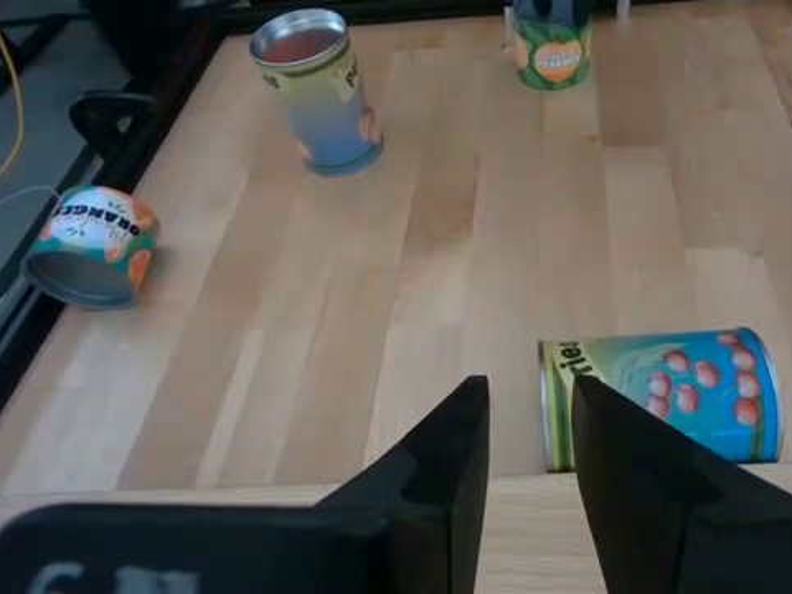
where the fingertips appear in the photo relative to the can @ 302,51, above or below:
below
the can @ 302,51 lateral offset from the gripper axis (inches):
left by 5.3
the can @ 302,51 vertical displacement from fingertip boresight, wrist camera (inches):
up by 3.7
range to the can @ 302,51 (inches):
14.7
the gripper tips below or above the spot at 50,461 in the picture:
above
